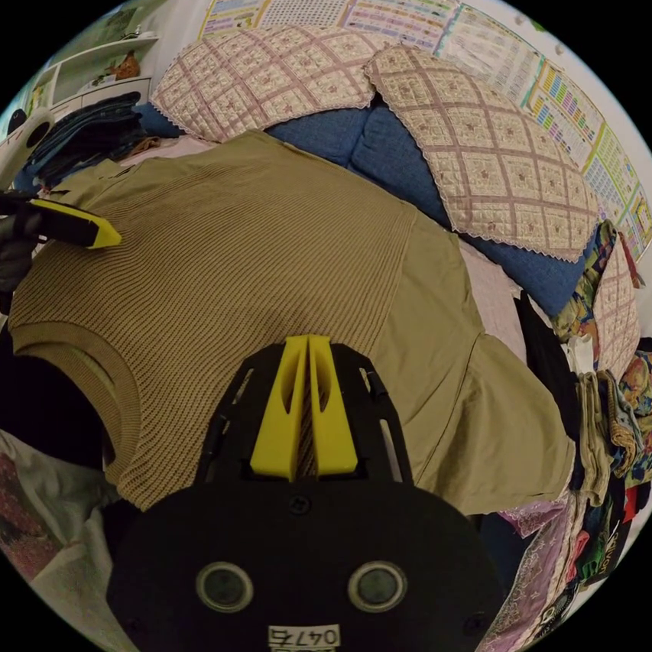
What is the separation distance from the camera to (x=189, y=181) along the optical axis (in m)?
0.340

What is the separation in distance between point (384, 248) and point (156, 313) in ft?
1.226

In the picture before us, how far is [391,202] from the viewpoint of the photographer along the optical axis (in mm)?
555

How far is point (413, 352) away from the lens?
0.264m

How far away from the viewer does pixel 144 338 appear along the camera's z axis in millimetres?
178

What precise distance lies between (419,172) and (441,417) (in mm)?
678

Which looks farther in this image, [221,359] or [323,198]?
[323,198]

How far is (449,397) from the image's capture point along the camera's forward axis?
0.805 ft

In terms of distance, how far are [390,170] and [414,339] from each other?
1.979 feet

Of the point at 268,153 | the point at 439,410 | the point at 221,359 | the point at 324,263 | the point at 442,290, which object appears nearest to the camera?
the point at 221,359

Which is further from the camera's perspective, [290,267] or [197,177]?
[197,177]

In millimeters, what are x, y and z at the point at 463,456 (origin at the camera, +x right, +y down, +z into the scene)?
(181, 164, 212)

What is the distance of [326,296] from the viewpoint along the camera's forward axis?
0.271 meters

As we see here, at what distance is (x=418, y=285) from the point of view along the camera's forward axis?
0.344m

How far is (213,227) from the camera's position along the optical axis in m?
0.285

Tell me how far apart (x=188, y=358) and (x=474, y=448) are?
358 mm

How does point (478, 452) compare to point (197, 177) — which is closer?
point (478, 452)

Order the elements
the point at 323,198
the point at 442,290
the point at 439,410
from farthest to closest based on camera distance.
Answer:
the point at 323,198
the point at 442,290
the point at 439,410

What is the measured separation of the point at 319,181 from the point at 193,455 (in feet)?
1.977

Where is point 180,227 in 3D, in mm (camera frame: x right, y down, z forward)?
(-219, -154, 263)

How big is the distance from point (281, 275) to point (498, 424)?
15.23 inches

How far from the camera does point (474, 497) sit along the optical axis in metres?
0.193

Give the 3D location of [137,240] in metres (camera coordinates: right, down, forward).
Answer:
(-0.268, -0.130, 0.224)
